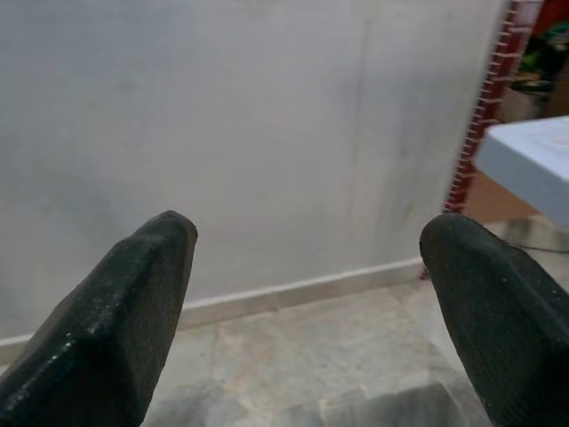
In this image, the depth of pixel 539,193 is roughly 337 mm.
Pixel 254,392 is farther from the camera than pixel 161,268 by 822 mm.
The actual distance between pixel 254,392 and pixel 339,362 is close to 232 mm.
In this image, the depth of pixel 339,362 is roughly 956 mm.
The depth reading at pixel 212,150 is 799 mm.
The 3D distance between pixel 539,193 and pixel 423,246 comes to 306 mm.
